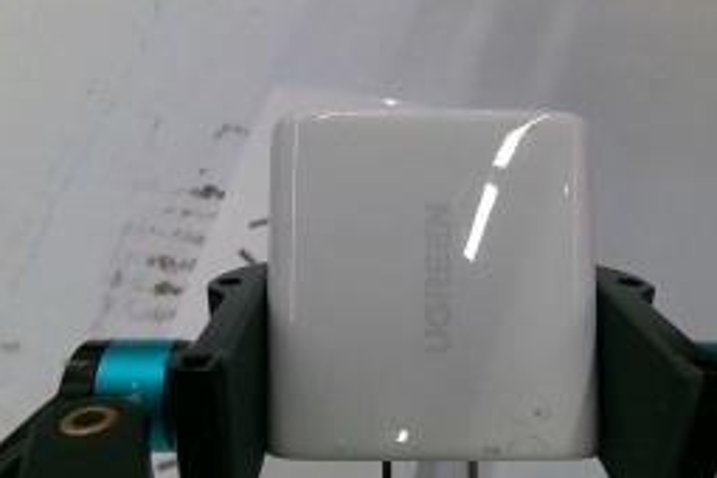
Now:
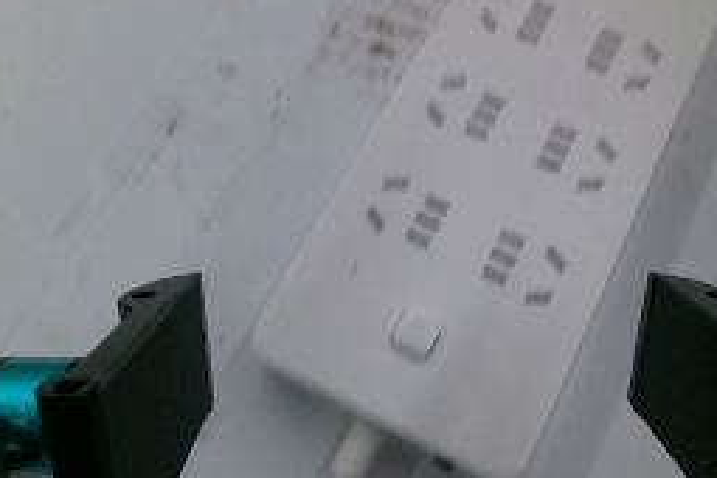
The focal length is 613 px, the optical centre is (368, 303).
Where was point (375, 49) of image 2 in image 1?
[160, 289]
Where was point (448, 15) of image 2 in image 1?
[206, 260]
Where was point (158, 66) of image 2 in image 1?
out of view
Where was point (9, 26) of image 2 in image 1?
out of view
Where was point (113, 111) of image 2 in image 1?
out of view
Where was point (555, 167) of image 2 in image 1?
hidden
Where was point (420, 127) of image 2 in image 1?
hidden
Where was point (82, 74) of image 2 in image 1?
out of view
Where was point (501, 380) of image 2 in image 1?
out of view
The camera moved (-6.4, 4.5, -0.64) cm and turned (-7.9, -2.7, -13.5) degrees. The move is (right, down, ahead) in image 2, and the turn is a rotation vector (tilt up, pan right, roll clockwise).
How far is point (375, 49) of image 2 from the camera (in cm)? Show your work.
Match in image 1: (160, 289)
Lens distortion: small
With the camera's turn undone = (160, 289) rotated by (7.9, 2.7, 13.5) degrees = (207, 160)
Parallax in x = 207 - 375 = -168 px
Pixels from centre = 207 - 368 = -161 px
Depth = (focal length * move right - pixels from centre * move ahead) / parallax = (613 * (-6.4) - (-161) * (-0.64)) / (-168) = (-3923.2 - 103.04) / (-168) = -4026.24 / (-168) = 24.0 cm
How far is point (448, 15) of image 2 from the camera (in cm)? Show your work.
Match in image 1: (206, 260)
Lens distortion: small
With the camera's turn undone = (206, 260) rotated by (7.9, 2.7, 13.5) degrees = (258, 141)
Parallax in x = 258 - 448 = -190 px
Pixels from centre = 258 - 368 = -110 px
Depth = (focal length * move right - pixels from centre * move ahead) / parallax = (613 * (-6.4) - (-110) * (-0.64)) / (-190) = (-3923.2 - 70.4) / (-190) = -3993.6 / (-190) = 21.0 cm
